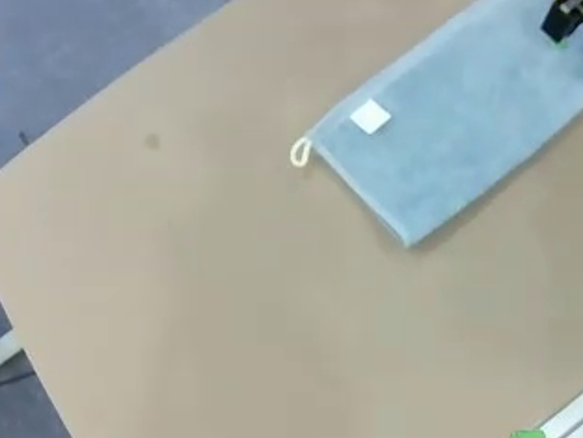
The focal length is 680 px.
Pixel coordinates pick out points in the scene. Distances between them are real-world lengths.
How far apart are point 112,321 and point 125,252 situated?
78 mm

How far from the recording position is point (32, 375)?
1.667 m

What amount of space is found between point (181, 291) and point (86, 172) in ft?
0.632

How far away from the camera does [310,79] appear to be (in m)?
0.762

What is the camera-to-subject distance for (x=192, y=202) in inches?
29.33

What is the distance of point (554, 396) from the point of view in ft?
2.051

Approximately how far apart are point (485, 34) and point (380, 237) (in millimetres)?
271

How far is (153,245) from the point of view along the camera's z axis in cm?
73.9

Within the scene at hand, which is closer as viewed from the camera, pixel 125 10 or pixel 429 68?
pixel 429 68

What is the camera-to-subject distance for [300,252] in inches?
27.92

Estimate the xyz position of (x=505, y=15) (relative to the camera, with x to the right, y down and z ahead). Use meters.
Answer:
(0.249, -0.242, 0.745)

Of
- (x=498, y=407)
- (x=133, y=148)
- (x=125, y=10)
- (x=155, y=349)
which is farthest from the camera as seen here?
(x=125, y=10)

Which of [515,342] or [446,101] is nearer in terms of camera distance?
[515,342]

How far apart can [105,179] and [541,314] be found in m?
0.506

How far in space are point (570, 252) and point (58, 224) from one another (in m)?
0.574

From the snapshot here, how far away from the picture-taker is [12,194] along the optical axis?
0.790 m

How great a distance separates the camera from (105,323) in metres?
0.724

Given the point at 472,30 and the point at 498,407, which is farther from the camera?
the point at 472,30

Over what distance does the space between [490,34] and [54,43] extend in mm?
1561

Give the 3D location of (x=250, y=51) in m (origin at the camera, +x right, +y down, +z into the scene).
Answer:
(-0.049, -0.199, 0.785)

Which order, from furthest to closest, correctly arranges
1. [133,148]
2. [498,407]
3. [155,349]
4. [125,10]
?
1. [125,10]
2. [133,148]
3. [155,349]
4. [498,407]

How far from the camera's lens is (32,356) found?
0.728 metres

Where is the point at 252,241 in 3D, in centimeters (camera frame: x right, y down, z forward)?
(-4.2, 2.4, 72.1)
